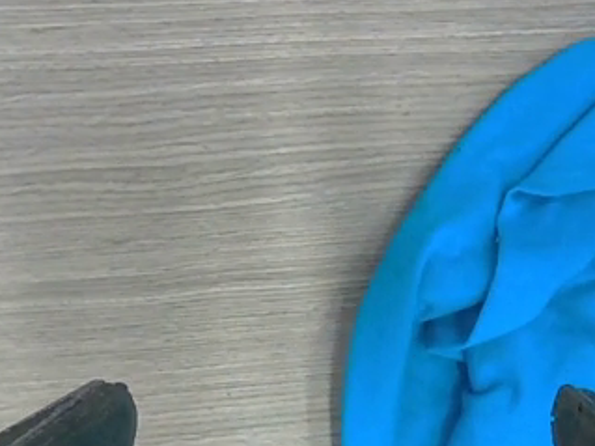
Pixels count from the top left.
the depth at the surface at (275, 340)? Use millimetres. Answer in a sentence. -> The camera is 319 mm from the surface at (275, 340).
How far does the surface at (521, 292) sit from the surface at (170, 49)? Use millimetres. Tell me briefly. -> Straight line: 180 mm.
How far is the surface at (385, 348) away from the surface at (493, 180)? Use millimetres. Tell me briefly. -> Somewhere around 85 mm.
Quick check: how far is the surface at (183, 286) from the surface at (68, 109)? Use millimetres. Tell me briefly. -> Roughly 87 mm in a straight line.
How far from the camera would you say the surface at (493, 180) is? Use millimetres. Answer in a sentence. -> The camera is 312 mm from the surface at (493, 180).
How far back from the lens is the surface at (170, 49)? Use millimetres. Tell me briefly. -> About 324 mm.
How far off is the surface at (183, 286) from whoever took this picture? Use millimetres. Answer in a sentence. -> That's 318 mm.
